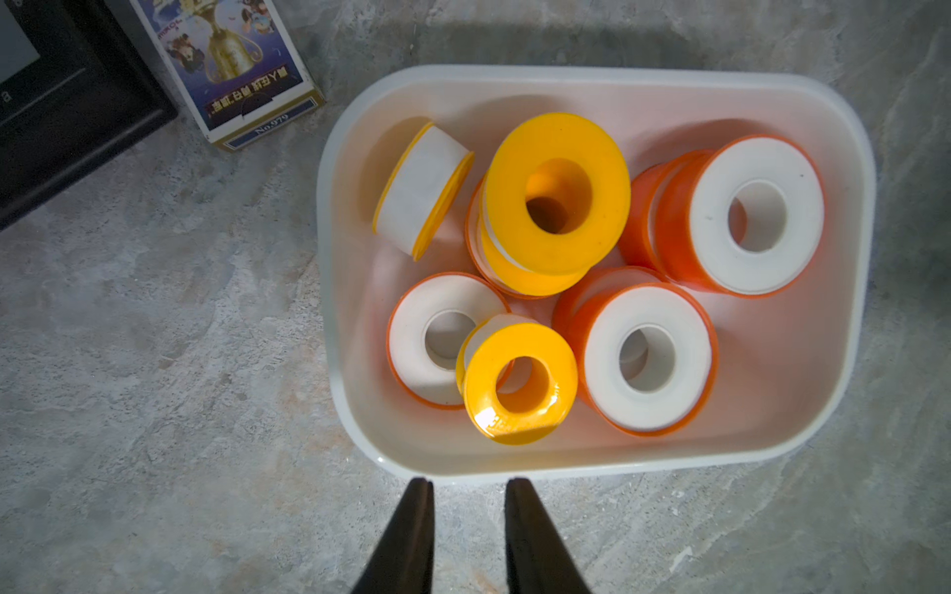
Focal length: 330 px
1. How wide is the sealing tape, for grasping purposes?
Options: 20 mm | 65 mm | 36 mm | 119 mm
65 mm
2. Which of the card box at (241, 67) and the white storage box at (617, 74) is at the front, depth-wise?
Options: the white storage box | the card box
the white storage box
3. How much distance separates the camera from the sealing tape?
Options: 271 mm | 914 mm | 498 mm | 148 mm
148 mm
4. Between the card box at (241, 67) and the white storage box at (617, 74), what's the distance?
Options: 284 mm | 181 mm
181 mm
